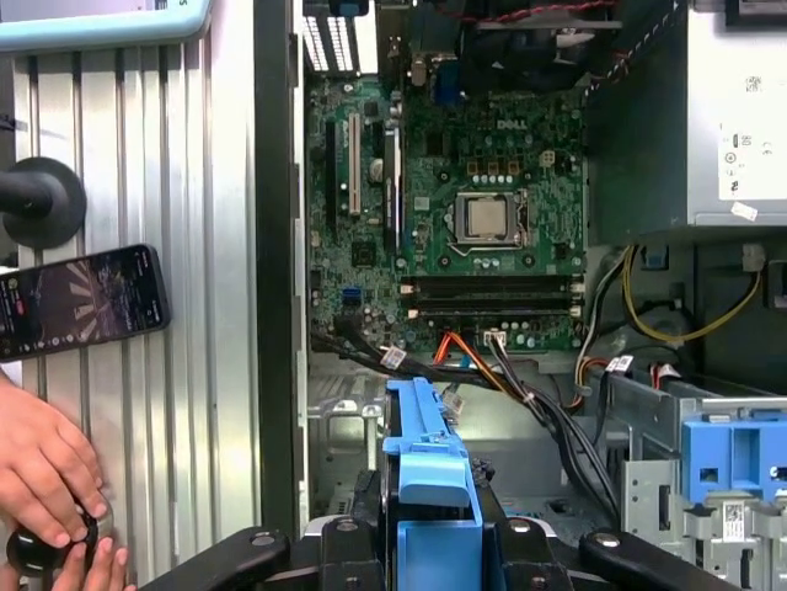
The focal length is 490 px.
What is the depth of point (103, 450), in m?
0.449
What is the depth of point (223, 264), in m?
0.445
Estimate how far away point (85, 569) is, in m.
0.422
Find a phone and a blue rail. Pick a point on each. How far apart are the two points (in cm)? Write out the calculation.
Phone: pixel (105, 296), depth ≈ 43.3 cm
Blue rail: pixel (176, 24), depth ≈ 40.4 cm
Difference across the image ≈ 24.1 cm
Depth difference = 43.3 - 40.4 = 2.9 cm
Straight-line distance = √(difference across the image² + depth difference²) = √(24.1² + 2.9²) = 24.3 cm
